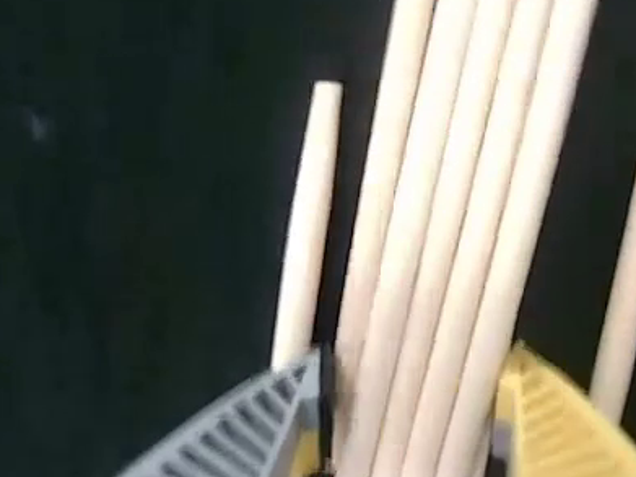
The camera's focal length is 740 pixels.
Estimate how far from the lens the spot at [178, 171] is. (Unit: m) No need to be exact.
approximately 0.15 m
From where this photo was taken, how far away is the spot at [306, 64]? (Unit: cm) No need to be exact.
approximately 14 cm
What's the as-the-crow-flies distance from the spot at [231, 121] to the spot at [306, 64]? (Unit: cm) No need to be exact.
approximately 2 cm
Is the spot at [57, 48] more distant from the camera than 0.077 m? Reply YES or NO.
YES
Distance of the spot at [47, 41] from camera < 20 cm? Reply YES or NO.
YES
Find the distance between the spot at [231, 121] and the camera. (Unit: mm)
approximately 149 mm
